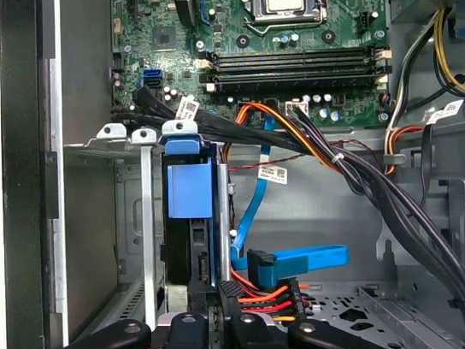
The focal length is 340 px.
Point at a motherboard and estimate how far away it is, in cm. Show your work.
Pixel: (284, 32)
Opposite edges: (113, 41), (387, 41)
Apparent span = 387 − 113 = 274 px
Real span ≈ 24.7 cm
Distance = focal length × real span / apparent span = 340 × 24.7 / 274 = 30.6 cm
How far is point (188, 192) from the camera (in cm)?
16.7
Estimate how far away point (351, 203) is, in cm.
31.5
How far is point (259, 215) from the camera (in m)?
0.322
